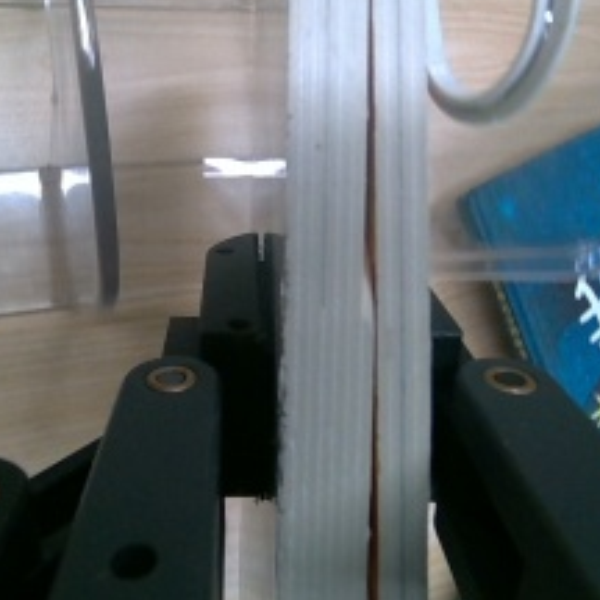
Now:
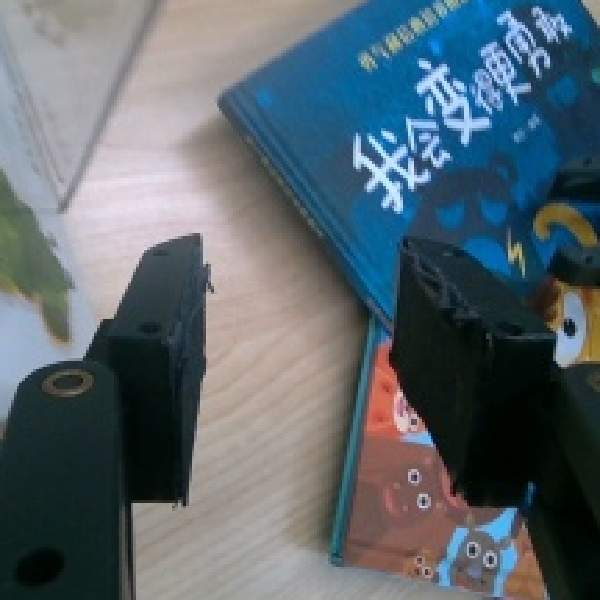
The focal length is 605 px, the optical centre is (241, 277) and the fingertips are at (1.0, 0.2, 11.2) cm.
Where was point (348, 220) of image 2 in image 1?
[554, 348]
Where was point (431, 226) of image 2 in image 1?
out of view
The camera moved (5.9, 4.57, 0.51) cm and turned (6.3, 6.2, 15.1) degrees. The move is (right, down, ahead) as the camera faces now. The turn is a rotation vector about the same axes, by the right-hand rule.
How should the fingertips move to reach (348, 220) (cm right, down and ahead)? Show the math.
In image 1: (554, 348)
Lens distortion: small
Without the rotation = (554, 348) rotated by (-6.3, -6.2, -15.1) degrees = (494, 337)
Disparity in x = 494 − 348 = 146 px
Pixels from centre = 494 − 241 = 253 px
Depth = (focal length × move right − pixels from centre × move ahead) / disparity = (605 × 5.9 − 253 × 0.51) / 146 = (3569.5 − 129.03) / 146 = 3440.47 / 146 = 23.6 cm
Right of the camera = (x − centre x) × depth / focal length = (348 − 241) × 23.6 / 605 = 4.2 cm
Down from the camera = (y − centre y) × depth / focal length = (220 − 277) × 23.6 / 605 = -2.2 cm
From the fingertips = (right, down, depth) − fingertips = (4.2, -2.2, 23.6) − (1.0, 0.2, 11.2) = (3.2, -2.4, 12.4) cm
If I closed now, would that point be between the fingertips? no
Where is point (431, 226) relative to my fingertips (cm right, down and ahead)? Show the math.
In image 1: out of view, so can't triangulate
Depth by eye ≈ 24.7 cm
Right of the camera = (x − centre x) × depth / focal length = (431 − 241) × 24.7 / 605 = 7.8 cm
Down from the camera = (y − centre y) × depth / focal length = (226 − 277) × 24.7 / 605 = -2.1 cm
From the fingertips = (right, down, depth) − fingertips = (7.8, -2.1, 24.7) − (1.0, 0.2, 11.2) = (6.8, -2.3, 13.5) cm
If I closed now, would that point be between the fingertips? no
